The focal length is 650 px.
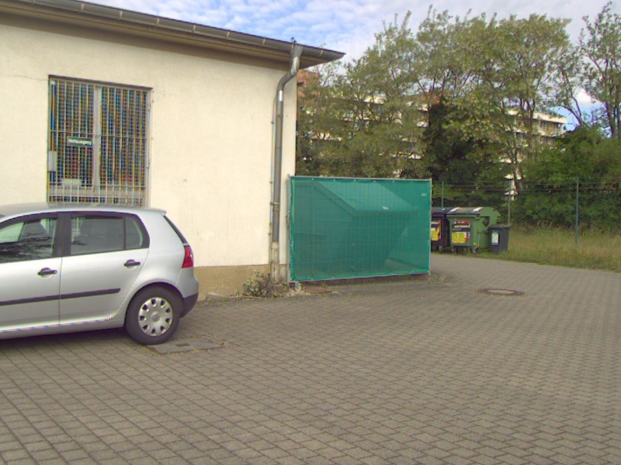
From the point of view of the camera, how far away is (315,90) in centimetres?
5006

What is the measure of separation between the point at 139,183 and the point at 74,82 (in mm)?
1835

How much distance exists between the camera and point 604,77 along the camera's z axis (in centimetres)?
3558

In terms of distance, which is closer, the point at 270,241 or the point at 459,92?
the point at 270,241

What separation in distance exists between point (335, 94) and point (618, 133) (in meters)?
20.8

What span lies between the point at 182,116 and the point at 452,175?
33071mm

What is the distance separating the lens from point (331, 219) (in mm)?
12059

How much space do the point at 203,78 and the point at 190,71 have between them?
0.78 feet

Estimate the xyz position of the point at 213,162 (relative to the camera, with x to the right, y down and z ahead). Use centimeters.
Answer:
(-163, -113, 1068)

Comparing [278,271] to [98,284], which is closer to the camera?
[98,284]

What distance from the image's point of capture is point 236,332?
7846mm

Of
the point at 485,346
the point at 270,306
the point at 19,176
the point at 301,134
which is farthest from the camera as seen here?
the point at 301,134

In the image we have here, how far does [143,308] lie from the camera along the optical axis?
23.0 feet

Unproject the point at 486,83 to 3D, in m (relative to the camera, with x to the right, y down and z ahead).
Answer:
(10.29, -8.51, 39.93)

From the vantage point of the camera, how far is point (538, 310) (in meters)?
10.2

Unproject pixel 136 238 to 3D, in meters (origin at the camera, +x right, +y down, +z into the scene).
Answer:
(-1.95, 0.07, 7.11)

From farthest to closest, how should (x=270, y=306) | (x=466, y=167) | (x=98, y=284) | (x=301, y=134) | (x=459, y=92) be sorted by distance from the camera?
(x=301, y=134), (x=466, y=167), (x=459, y=92), (x=270, y=306), (x=98, y=284)

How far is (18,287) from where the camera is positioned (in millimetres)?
6081

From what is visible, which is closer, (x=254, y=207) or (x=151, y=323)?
(x=151, y=323)

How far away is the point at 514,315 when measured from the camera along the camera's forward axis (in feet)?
32.5

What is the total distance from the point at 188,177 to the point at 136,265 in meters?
3.74

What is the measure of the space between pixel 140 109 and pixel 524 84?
3171 cm

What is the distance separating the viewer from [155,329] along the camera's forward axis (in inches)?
279
